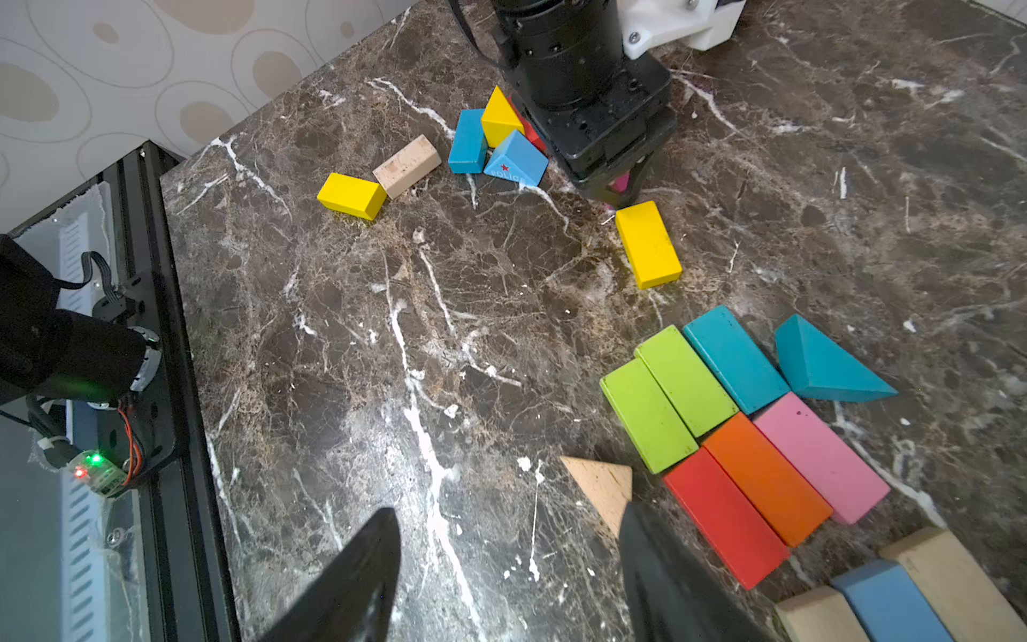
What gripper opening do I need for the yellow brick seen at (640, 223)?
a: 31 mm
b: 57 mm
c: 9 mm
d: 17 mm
a
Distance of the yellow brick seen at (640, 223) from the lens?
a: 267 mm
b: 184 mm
a
